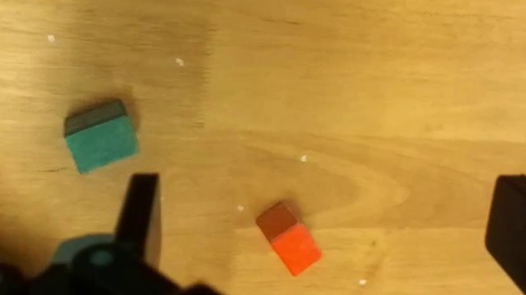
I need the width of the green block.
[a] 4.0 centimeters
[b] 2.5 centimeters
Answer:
[a] 4.0 centimeters
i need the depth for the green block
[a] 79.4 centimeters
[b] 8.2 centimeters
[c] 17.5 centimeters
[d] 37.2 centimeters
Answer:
[d] 37.2 centimeters
